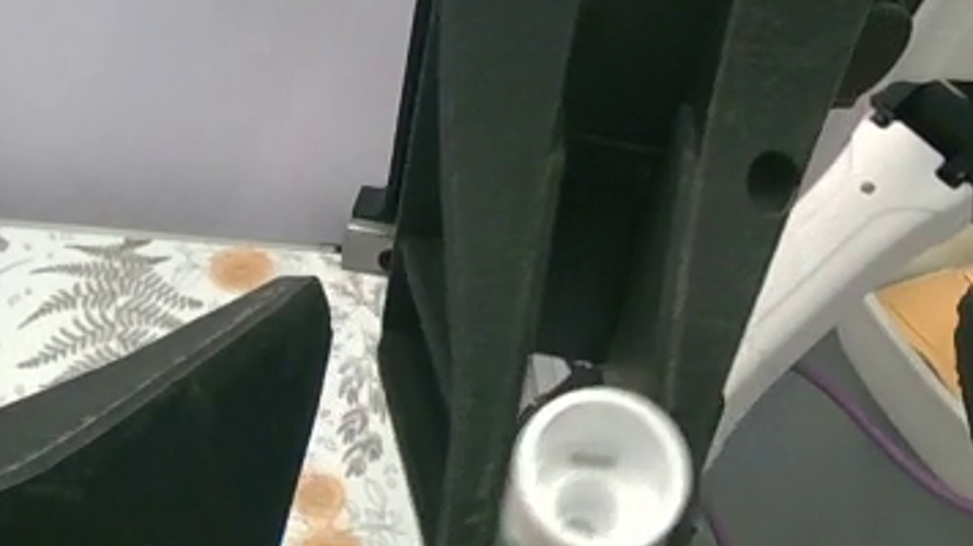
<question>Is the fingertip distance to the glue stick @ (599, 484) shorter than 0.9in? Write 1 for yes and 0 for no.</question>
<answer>0</answer>
